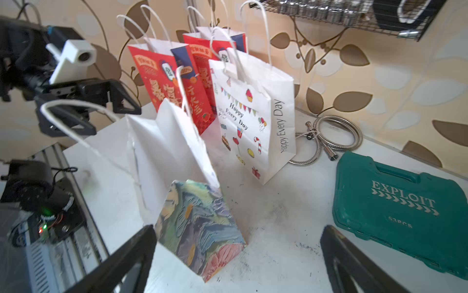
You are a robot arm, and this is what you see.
1. fingertips to the green case near <398, 208> under 30 cm? Answer yes or no.
No.
2. Up or down, and how much, to bring the fingers in line with the bag near <254, 88> in the wrist camera picture, in centimetres?
Up: 4 cm.
3. Forward gap along the gripper's axis between gripper tips and the bag near <254, 88>, in centimetres?
About 23 cm.
4. Which way is the bag near <254, 88> from the gripper, left or right?
Right.
